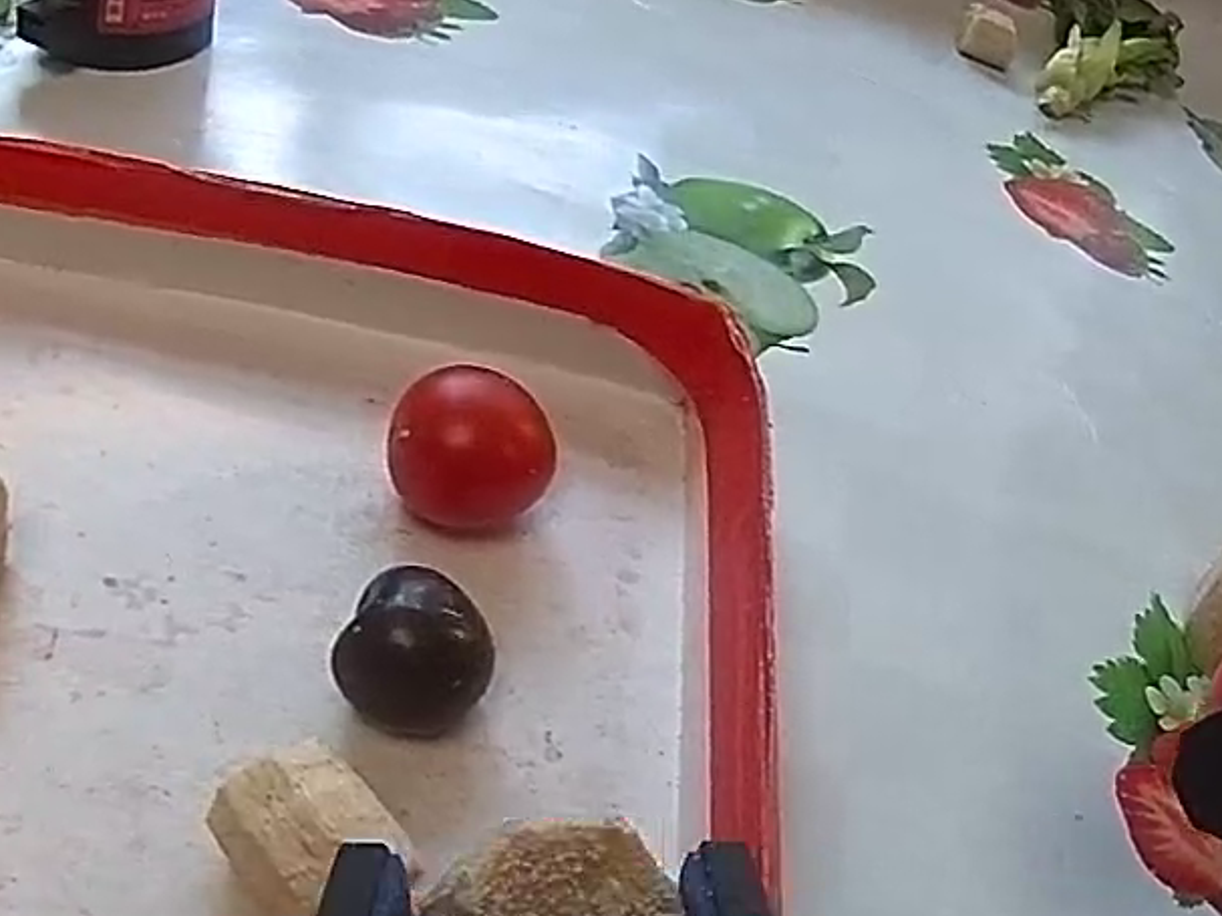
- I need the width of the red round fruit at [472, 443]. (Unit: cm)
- About 3.2 cm.
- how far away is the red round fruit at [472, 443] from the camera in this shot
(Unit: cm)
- About 23.0 cm.
